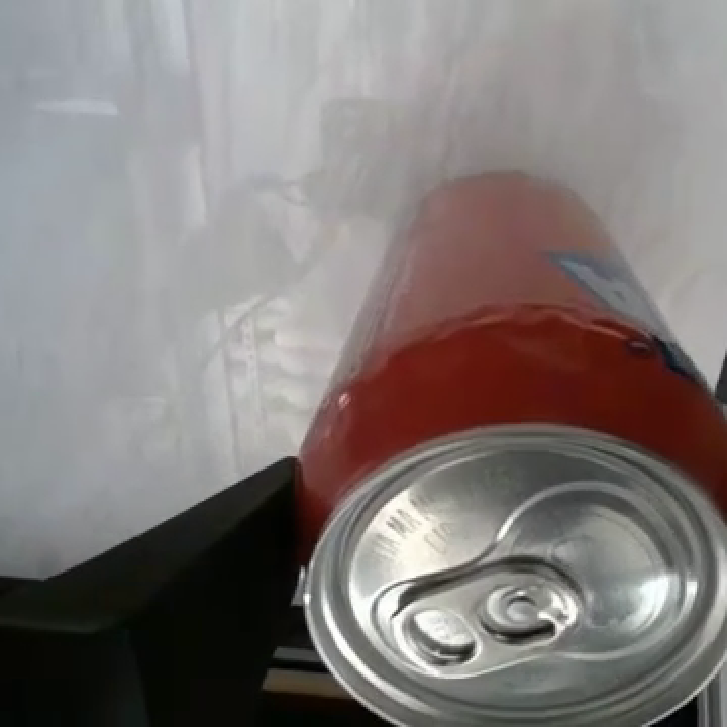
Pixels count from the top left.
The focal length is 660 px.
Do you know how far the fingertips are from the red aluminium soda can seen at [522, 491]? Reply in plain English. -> The distance from the fingertips to the red aluminium soda can seen at [522, 491] is 2.4 centimeters.
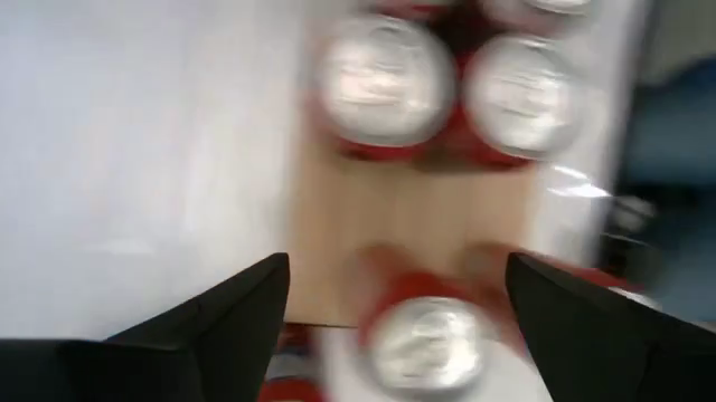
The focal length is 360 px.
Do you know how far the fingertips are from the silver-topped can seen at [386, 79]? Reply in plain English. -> The distance from the fingertips to the silver-topped can seen at [386, 79] is 8.3 centimeters.
